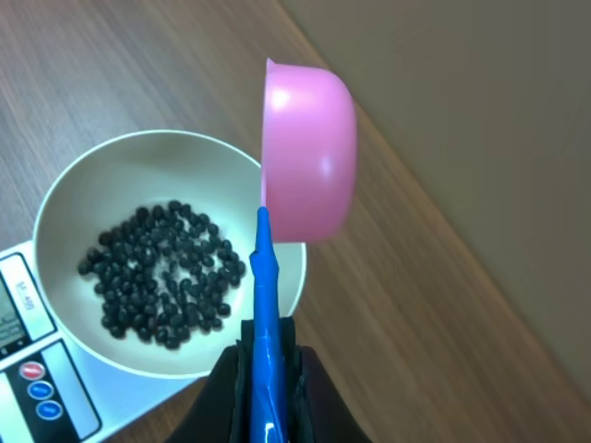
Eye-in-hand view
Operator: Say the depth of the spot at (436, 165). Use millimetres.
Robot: I'd say 480 mm.
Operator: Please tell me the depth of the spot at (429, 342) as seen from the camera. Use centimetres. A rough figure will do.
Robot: 40 cm or so.
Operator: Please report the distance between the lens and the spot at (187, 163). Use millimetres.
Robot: 299 mm, roughly.
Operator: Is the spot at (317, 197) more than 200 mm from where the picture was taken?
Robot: No
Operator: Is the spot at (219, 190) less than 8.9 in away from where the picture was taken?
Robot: No
